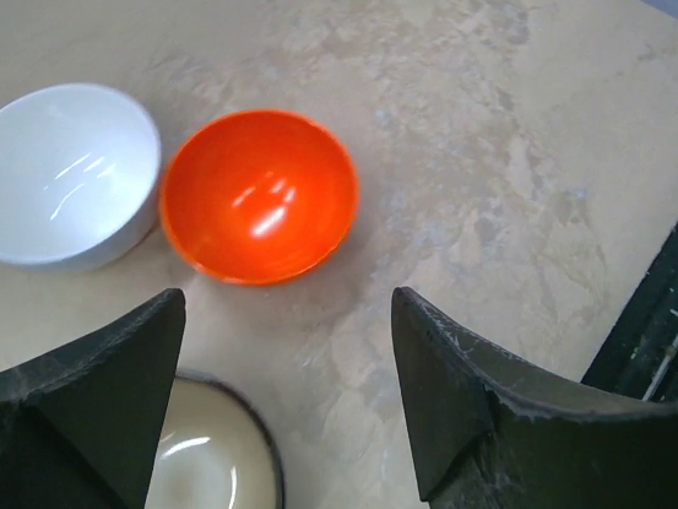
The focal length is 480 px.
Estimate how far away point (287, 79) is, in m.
0.377
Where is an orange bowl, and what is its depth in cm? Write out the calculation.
Pixel: (260, 193)
Opposite edges: (191, 263), (325, 130)
Size in the image = √((325 - 191)² + (263 - 130)²) = 189 px
Physical size ≈ 11.2 cm
Depth = focal length × physical size / size in the image = 480 × 11.2 / 189 = 28.4 cm
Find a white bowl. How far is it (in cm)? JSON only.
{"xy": [53, 184], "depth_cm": 30.4}
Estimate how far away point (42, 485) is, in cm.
6.8
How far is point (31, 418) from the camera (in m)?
0.065
